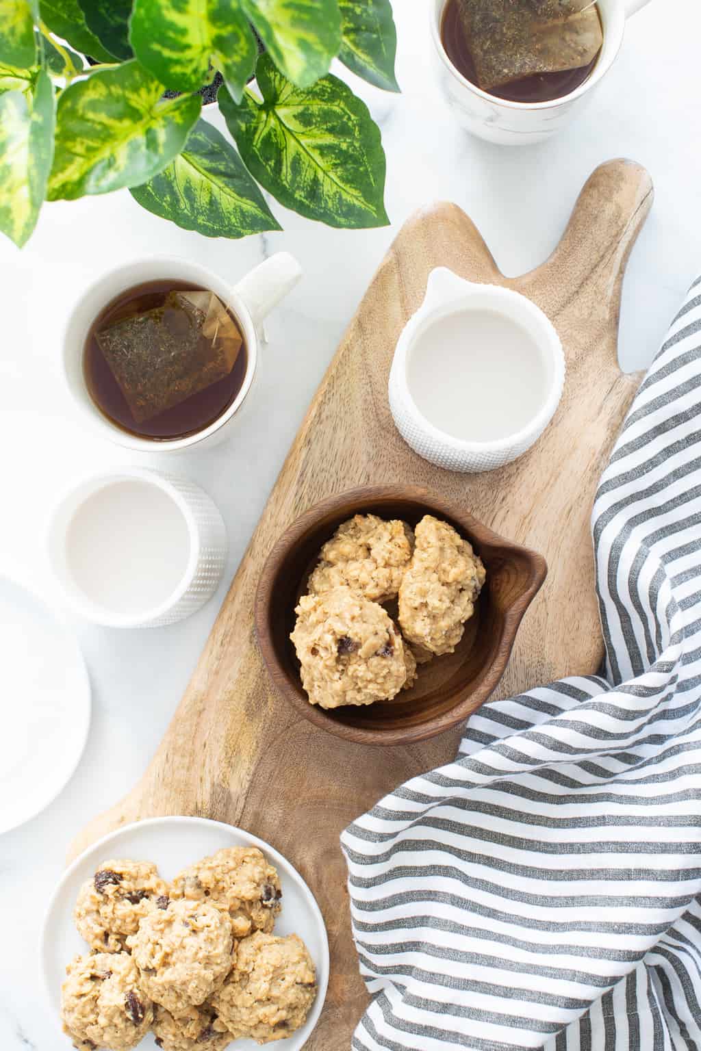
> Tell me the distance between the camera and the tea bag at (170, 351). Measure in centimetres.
Looks like 66.3 centimeters.
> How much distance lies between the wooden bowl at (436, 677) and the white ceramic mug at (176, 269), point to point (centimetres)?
The distance is about 23.0 centimeters.
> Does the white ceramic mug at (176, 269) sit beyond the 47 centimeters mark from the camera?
Yes.
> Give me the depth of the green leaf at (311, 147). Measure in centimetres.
It's 59.1 centimeters away.
